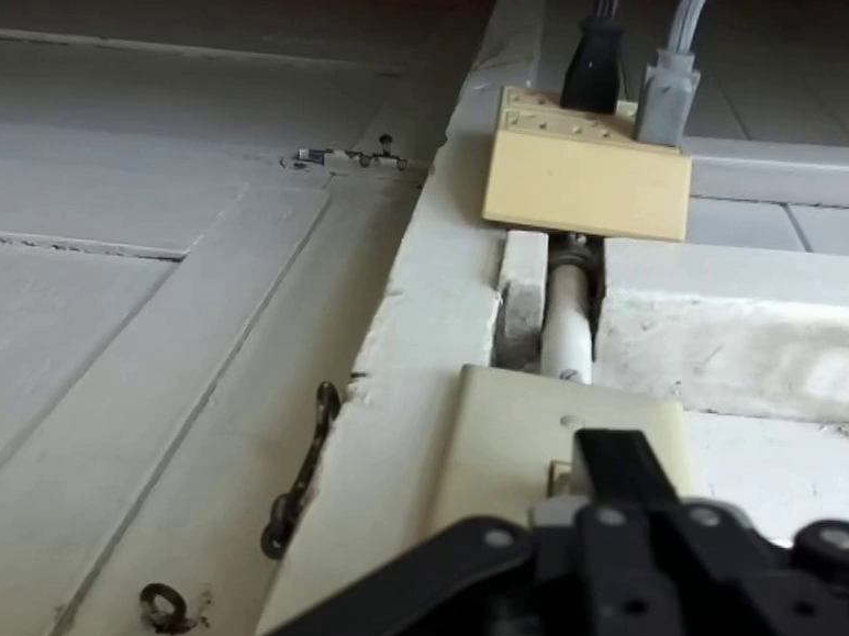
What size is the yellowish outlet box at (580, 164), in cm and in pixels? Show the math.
Physical span ≈ 8.5 cm
Opposite edges: (492, 152), (690, 180)
Span in the image = √((690 - 492)² + (180 - 152)²) = 200 px
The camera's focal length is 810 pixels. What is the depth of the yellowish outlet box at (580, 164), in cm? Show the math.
Distance from the camera = focal length · physical span / span in the image = 810 · 8.5 / 200 = 34.4 cm
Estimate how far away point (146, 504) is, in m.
0.286
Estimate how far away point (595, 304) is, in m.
0.311
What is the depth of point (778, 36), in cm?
92.7
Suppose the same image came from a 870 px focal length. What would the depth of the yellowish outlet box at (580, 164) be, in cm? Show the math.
Distance from the camera = focal length · physical span / span in the image = 870 · 8.5 / 200 = 37.0 cm
